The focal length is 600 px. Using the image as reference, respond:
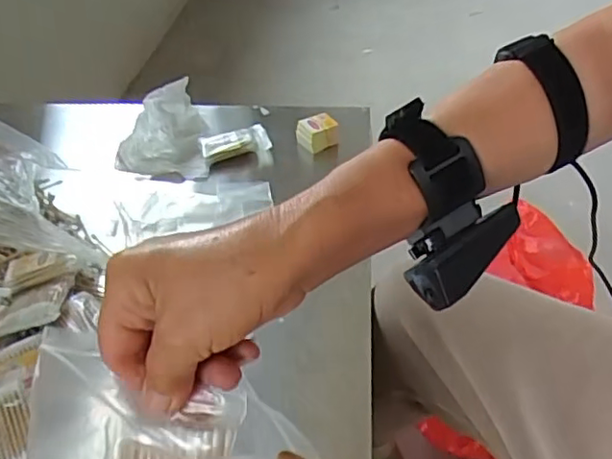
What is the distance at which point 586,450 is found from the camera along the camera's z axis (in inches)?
16.98

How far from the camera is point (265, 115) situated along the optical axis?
2.965 feet

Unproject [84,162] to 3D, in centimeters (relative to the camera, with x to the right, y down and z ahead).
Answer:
(-35.4, -10.8, 98.9)

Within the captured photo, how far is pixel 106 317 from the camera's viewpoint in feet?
0.951

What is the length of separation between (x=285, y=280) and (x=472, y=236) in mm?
110

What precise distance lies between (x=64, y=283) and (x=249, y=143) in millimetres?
313

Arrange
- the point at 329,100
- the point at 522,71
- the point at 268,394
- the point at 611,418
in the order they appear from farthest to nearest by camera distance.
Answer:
the point at 329,100 > the point at 268,394 > the point at 611,418 > the point at 522,71

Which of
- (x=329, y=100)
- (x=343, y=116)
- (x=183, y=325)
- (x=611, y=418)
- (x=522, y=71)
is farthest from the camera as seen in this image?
(x=329, y=100)

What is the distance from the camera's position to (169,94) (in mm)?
850

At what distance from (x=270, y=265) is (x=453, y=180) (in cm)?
10.3

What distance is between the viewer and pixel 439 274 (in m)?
0.311

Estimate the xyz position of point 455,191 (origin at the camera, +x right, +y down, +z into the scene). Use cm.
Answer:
(7.7, -1.9, 30.3)

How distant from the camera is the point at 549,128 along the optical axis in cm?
30.5

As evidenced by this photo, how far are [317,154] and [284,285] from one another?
0.572m

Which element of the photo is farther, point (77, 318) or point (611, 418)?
point (77, 318)

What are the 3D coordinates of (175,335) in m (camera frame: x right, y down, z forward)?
(-0.057, 0.046, 0.271)

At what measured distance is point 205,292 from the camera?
10.55 inches

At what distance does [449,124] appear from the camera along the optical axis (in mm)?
302

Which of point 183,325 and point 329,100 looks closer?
point 183,325

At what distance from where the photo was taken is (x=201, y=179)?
2.595 ft

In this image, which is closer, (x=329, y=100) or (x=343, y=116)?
(x=343, y=116)

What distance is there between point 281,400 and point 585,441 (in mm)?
257

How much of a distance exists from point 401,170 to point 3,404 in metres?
0.396
